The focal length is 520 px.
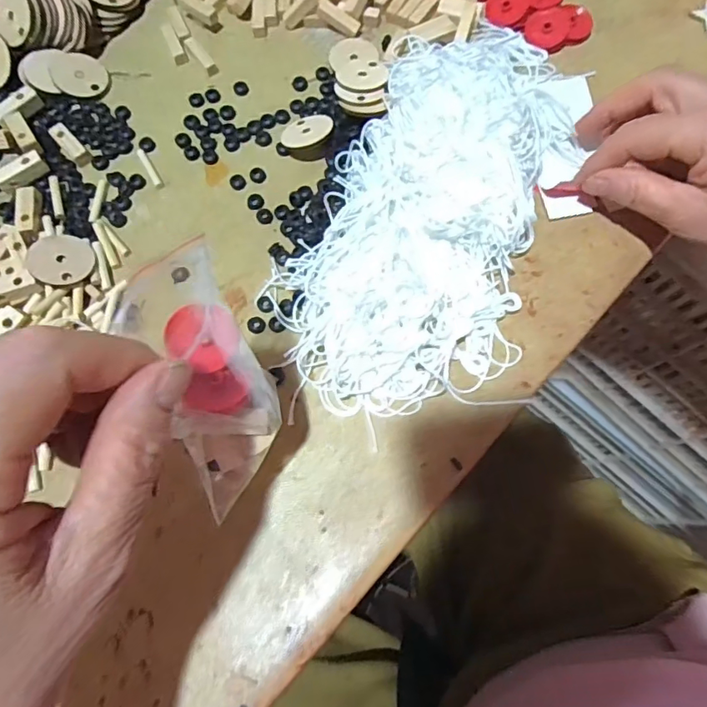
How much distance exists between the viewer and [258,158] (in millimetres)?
341

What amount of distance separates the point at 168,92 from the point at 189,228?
0.346ft

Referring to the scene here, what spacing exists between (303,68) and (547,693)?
441 mm

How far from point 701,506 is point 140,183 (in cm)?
74.0

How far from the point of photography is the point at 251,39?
37.2 centimetres

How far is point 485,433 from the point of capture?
0.288m

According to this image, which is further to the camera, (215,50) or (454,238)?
(215,50)

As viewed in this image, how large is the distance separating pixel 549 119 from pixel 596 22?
110 mm

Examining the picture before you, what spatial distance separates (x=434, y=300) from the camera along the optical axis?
0.295 metres

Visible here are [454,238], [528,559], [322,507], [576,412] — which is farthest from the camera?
[576,412]

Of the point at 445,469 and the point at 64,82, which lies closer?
the point at 445,469

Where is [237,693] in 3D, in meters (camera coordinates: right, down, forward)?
(-0.055, 0.160, 0.247)

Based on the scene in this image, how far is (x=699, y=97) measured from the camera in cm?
26.8

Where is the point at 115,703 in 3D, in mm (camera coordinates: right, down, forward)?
(-112, 164, 247)

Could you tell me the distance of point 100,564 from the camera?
0.145 meters

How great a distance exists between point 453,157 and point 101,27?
0.266 m

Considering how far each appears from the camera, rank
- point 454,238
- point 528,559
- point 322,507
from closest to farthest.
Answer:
1. point 322,507
2. point 454,238
3. point 528,559

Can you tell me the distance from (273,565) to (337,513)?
4.1cm

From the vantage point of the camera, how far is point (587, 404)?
72.3cm

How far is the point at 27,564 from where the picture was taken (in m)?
0.132

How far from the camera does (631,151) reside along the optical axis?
28.1 cm

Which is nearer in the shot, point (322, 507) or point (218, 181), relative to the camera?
point (322, 507)

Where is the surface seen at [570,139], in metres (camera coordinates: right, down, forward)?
(0.138, -0.136, 0.333)
